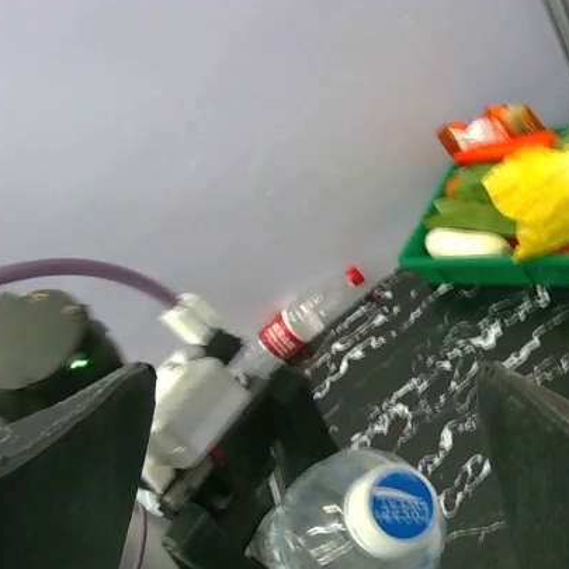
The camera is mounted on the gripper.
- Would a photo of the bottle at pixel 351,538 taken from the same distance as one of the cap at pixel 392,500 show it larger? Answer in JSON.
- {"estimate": "yes"}
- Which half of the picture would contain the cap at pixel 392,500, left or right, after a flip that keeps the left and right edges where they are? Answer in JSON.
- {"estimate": "right"}
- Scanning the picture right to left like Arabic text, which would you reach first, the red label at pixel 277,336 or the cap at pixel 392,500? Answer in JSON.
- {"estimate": "the cap"}
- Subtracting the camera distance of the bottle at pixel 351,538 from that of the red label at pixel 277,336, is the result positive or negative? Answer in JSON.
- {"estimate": "positive"}
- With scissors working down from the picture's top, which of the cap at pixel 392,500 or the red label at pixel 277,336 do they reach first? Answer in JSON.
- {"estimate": "the red label"}
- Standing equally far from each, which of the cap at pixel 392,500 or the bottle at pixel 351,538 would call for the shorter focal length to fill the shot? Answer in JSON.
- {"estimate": "the bottle"}
